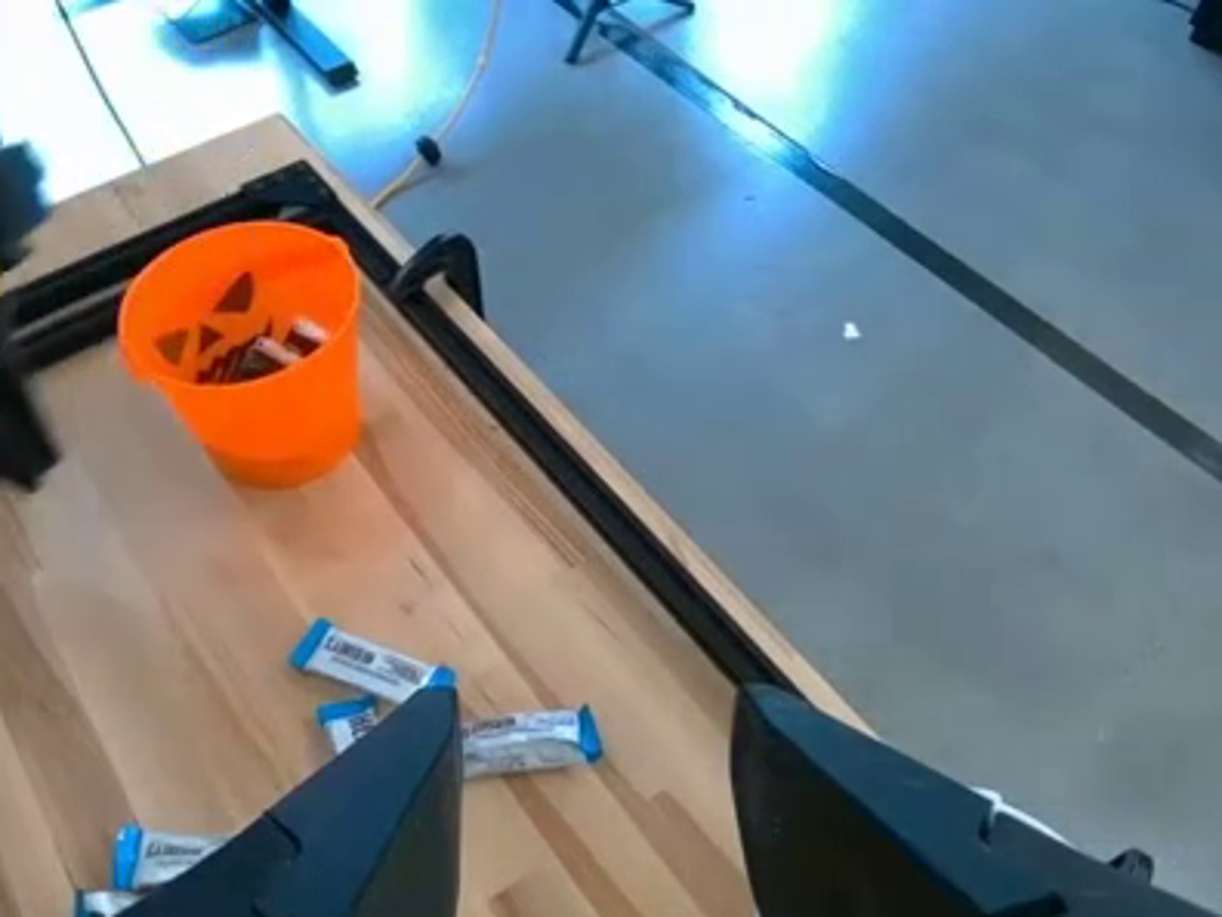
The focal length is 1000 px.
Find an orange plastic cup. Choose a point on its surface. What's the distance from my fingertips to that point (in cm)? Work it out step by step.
Where the fingertips would meet: pixel (614, 726), depth ≈ 10.9 cm
Orange plastic cup: pixel (260, 276), depth ≈ 67.4 cm
Forward = object depth − fingertip depth = 67.4 − 10.9 = 56.5 cm
Right of the fingertips ≈ -18.4 cm
Down from the fingertips ≈ -20.7 cm
Straight-line distance = √(forward² + right² + down²) = √(56.5² + (-18.4)² + (-20.7)²) = 62.9 cm
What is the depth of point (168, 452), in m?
0.697
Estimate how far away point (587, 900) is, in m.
0.517
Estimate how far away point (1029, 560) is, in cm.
162.7
